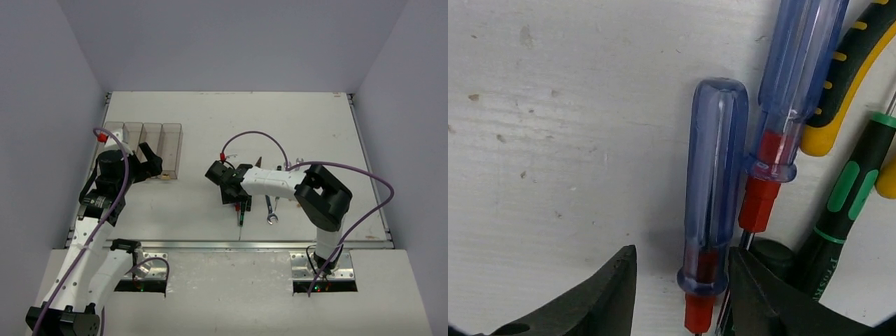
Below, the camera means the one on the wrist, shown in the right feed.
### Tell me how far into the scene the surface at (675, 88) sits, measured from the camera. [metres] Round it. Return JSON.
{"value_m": 0.14}

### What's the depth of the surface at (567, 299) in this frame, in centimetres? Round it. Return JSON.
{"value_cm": 9}

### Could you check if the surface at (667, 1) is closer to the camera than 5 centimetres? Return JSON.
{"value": false}

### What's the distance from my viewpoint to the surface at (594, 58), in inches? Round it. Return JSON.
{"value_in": 5}

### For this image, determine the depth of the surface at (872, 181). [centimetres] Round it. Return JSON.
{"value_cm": 15}

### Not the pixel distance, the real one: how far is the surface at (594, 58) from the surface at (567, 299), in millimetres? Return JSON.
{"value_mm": 82}

